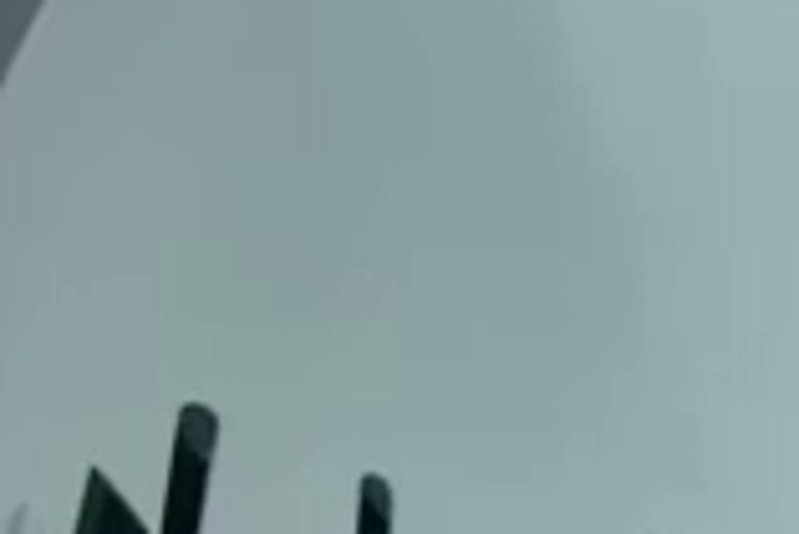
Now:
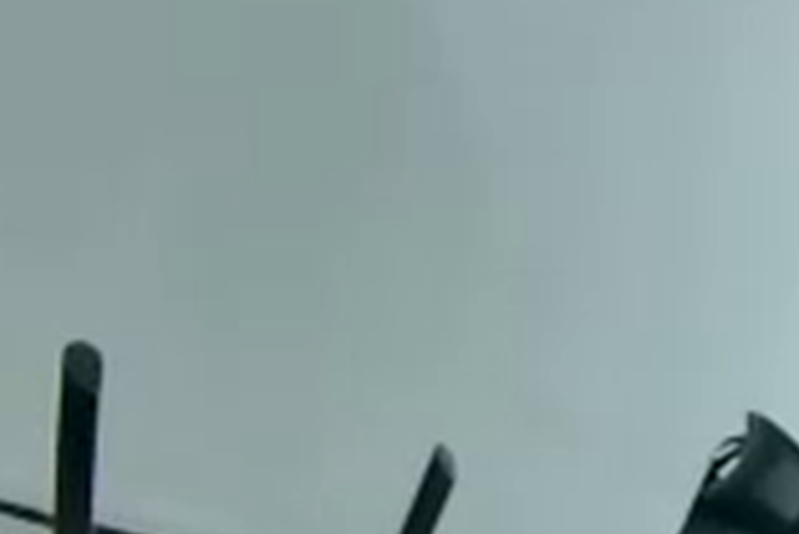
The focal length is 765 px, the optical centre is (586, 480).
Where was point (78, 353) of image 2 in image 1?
[373, 481]
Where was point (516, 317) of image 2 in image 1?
[683, 395]
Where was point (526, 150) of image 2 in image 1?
[684, 238]
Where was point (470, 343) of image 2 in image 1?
[642, 422]
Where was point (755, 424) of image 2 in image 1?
out of view
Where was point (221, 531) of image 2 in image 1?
out of view
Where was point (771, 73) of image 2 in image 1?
out of view
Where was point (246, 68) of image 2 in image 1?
[431, 190]
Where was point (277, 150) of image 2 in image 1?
[462, 260]
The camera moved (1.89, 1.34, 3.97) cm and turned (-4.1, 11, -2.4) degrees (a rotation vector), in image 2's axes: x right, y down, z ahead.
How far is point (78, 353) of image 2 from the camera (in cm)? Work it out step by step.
Same point in image 1: (373, 481)
Lens distortion: too large to triangulate
Depth ≈ 16.4 cm
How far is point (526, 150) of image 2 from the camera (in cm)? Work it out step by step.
Same point in image 1: (684, 238)
Lens distortion: too large to triangulate
Depth ≈ 56.2 cm
